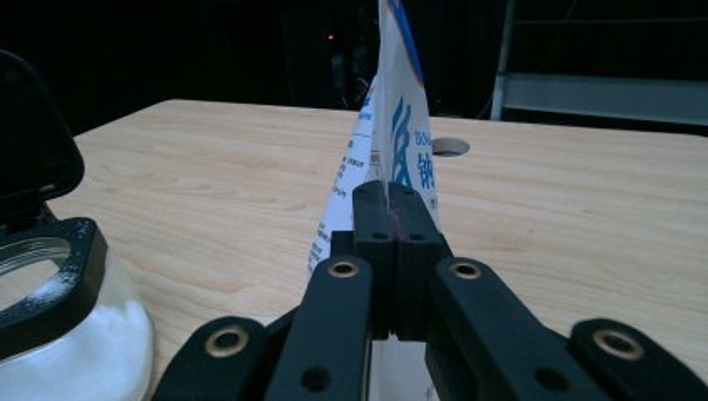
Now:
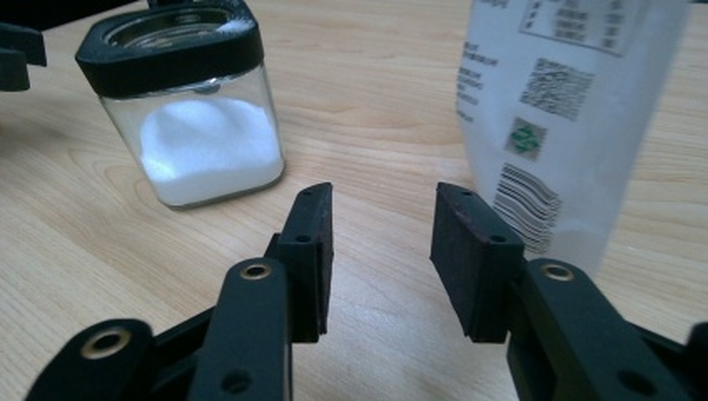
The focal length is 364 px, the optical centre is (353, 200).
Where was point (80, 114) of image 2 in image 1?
out of view
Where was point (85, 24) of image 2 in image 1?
hidden
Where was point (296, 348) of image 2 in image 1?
out of view
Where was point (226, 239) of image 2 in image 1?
out of view
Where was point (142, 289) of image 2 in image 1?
out of view
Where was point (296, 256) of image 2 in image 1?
on the gripper
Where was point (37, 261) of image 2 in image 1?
out of view
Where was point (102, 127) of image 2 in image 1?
out of view
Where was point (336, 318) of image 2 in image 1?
out of view
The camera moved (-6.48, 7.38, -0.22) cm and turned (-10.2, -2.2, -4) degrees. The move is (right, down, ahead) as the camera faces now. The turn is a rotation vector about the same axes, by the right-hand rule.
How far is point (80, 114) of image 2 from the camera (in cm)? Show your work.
Match in image 1: out of view, so can't triangulate
Depth by eye ≈ 28.5 cm
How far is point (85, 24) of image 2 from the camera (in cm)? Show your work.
Match in image 1: hidden, so can't triangulate
Depth by eye ≈ 47.8 cm
